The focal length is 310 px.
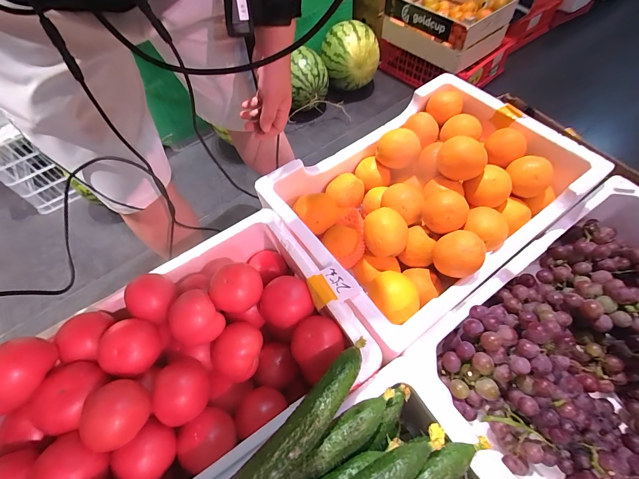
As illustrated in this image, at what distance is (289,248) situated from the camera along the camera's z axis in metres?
0.459

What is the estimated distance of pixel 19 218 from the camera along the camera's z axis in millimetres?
1201

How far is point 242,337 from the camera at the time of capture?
397 mm

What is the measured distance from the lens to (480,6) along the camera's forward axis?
135.6 centimetres

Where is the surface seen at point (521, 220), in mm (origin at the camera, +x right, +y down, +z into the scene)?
(381, -35, 583)

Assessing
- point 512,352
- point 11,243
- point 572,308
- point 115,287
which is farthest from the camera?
point 11,243

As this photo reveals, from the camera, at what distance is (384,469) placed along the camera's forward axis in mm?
294

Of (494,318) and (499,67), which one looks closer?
(494,318)

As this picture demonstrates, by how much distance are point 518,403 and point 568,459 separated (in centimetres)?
8.1

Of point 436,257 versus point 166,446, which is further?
point 436,257

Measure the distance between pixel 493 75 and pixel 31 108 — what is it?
5.830ft

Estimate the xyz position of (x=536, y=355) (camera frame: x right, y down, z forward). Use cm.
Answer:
(30.0, 16.0, 42.7)

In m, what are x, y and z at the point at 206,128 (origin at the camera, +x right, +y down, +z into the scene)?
(-0.494, -0.485, 1.351)

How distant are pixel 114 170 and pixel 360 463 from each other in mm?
530

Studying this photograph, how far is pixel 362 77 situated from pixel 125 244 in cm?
118.8

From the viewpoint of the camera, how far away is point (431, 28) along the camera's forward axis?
1306 mm

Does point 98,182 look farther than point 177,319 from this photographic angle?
Yes

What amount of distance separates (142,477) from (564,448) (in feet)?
1.774

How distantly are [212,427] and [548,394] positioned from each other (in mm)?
441

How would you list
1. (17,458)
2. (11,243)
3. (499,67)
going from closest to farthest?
(17,458)
(11,243)
(499,67)

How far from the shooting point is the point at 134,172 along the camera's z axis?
50.6cm

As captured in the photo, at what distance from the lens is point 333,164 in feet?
2.102

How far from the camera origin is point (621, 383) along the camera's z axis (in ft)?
1.528
